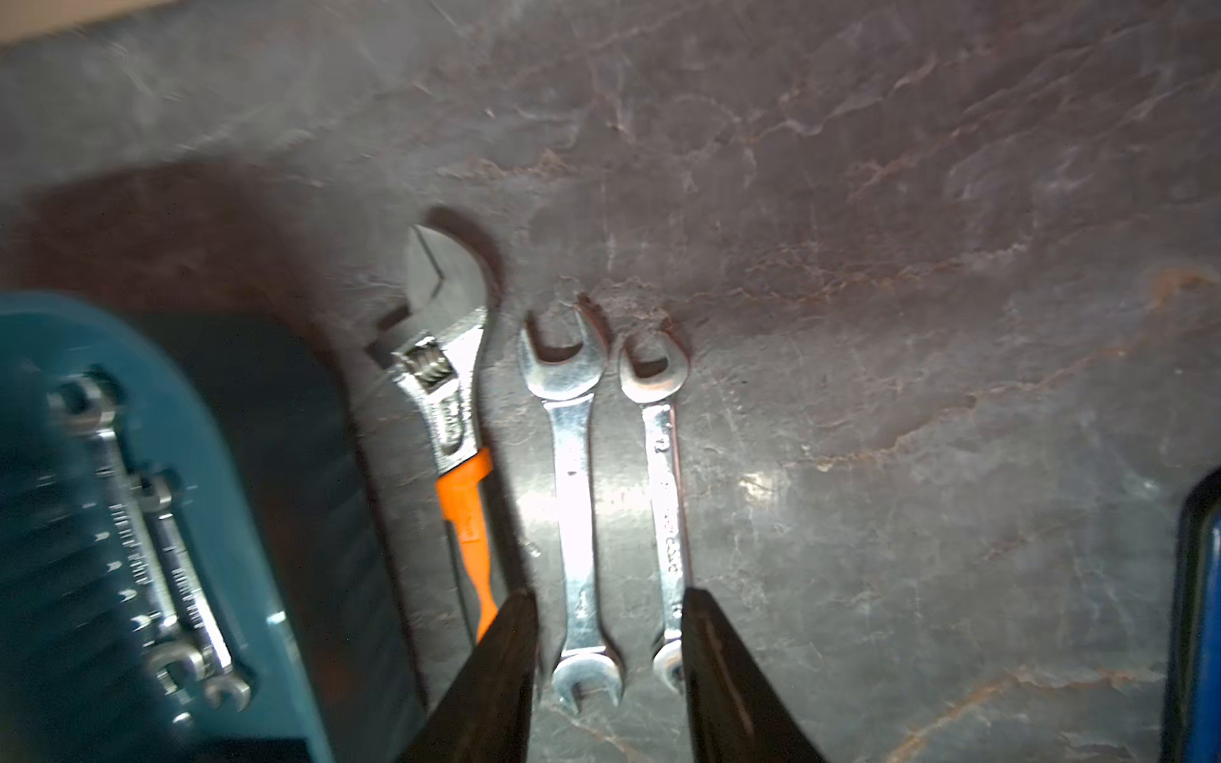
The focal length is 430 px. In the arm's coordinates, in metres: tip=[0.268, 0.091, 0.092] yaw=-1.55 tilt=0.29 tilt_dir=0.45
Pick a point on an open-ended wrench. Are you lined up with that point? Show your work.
Open-ended wrench: at (561, 383)
Where the gripper would land: (631, 464)
Offset right in the image ≈ -0.027 m
Offset up in the image ≈ 0.033 m
Image right, in the arm's axes = (cos(yaw), sin(yaw)) = (cos(-1.55), sin(-1.55)) = (0.021, -1.000)
Image up, in the arm's axes = (-sin(yaw), cos(yaw)) = (1.000, 0.021)
Move = offset right × image right + offset up × image up = -0.027 × (0.021, -1.000) + 0.033 × (1.000, 0.021) = (0.032, 0.028) m
Target = tip + move = (0.268, 0.091) + (0.032, 0.028) = (0.300, 0.119) m
Distance to move = √(0.032² + 0.028²) = 0.043 m
Lined up (within 0.02 m)? 0.043 ≥ 0.02, so no
